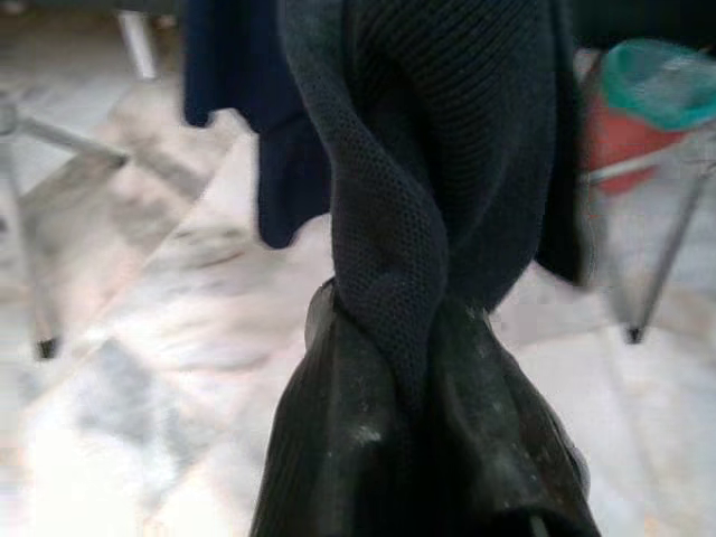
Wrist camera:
Next: pixel column 224, row 244 or pixel column 361, row 87, which is closer to the camera?
Pixel column 361, row 87
Next: pixel column 126, row 169 or pixel column 62, row 133, which is closer to the camera?
Pixel column 62, row 133
Next: pixel column 357, row 363 or pixel column 77, row 284, which is closer to the camera?
Pixel column 357, row 363
So is pixel column 214, row 261 further from the camera than 34 cm, would you say?
Yes
What's the length of the vector from pixel column 361, row 87 to pixel column 77, row 284?
84.7 cm
